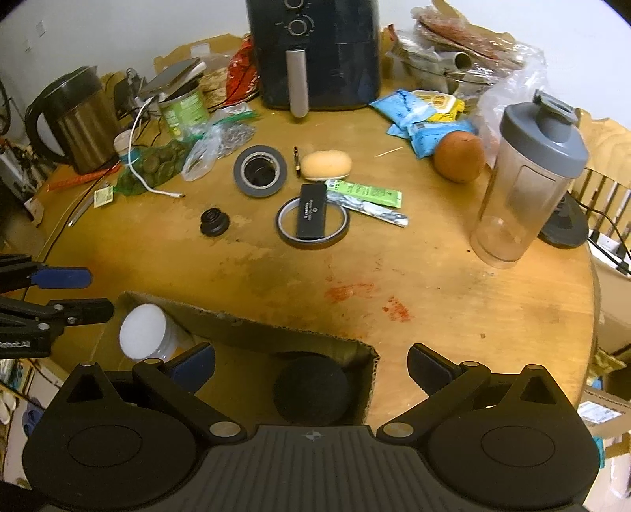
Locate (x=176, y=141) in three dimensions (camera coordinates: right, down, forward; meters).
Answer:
(-0.246, -0.241, 0.457)

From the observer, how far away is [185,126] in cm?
50.0

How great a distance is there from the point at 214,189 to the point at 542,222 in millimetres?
439

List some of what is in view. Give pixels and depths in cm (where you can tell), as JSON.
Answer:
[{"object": "grey tape roll", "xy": [260, 170], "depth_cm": 38.5}, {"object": "shaker bottle", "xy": [527, 186], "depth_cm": 20.5}, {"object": "kettle", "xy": [76, 117]}, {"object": "white-lidded jar", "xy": [144, 331], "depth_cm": 22.4}, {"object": "tan sponge", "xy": [326, 165], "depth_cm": 37.0}, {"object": "black foam ball", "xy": [311, 390], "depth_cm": 20.8}]

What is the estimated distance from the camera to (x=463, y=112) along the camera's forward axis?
0.453 m

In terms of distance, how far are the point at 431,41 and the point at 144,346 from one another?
2.012 feet

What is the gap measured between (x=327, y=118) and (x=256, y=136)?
0.143 meters

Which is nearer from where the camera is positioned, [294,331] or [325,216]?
[294,331]

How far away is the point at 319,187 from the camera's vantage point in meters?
0.346

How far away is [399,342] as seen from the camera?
0.883ft

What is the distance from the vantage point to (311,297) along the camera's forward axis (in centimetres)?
30.6

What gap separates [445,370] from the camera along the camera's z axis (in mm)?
96

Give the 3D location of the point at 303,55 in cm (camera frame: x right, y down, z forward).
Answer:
(-1.4, -36.6, 39.5)

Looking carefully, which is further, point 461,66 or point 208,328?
point 461,66

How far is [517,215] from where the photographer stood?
23.6 cm

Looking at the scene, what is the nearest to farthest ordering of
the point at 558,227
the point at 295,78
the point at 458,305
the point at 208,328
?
1. the point at 208,328
2. the point at 458,305
3. the point at 558,227
4. the point at 295,78

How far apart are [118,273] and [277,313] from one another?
24.7 centimetres

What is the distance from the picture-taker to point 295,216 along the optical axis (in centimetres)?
37.1
